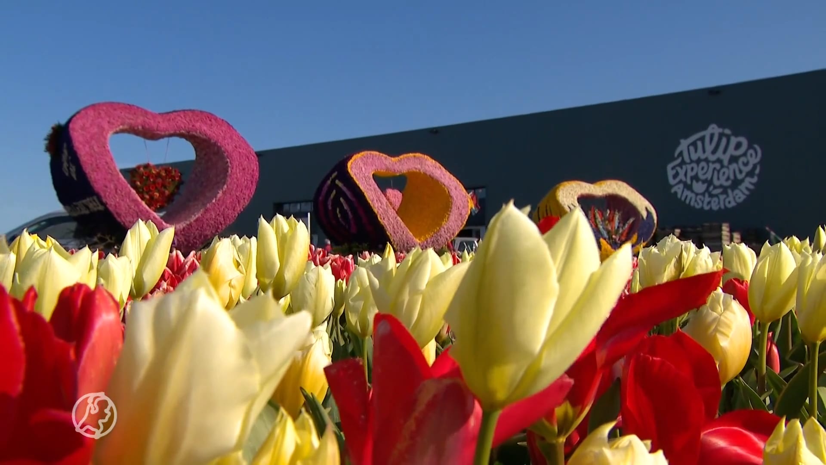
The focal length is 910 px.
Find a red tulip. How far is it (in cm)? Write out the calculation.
Location: (628, 338)
Opposite edges: (548, 420), (717, 271)
Span in the image = sqrt((717 - 548)^2 + (420 - 271)^2) = 225 px
True span ≈ 8.4 cm
Depth = focal length * true span / span in the image = 910 * 8.4 / 225 = 34.0 cm
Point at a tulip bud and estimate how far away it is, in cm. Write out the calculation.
Location: (531, 305)
Opposite edges: (472, 391), (587, 220)
Span in the image = sqrt((587 - 472)^2 + (391 - 220)^2) = 206 px
True span ≈ 6.6 cm
Depth = focal length * true span / span in the image = 910 * 6.6 / 206 = 29.2 cm
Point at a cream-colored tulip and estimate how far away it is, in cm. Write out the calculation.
Location: (195, 375)
Opposite edges: (96, 463), (274, 300)
Span in the image = sqrt((274 - 96)^2 + (463 - 300)^2) = 241 px
True span ≈ 6.8 cm
Depth = focal length * true span / span in the image = 910 * 6.8 / 241 = 25.7 cm
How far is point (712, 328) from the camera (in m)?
0.453
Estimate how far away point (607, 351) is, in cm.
34.3
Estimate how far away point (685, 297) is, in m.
0.334
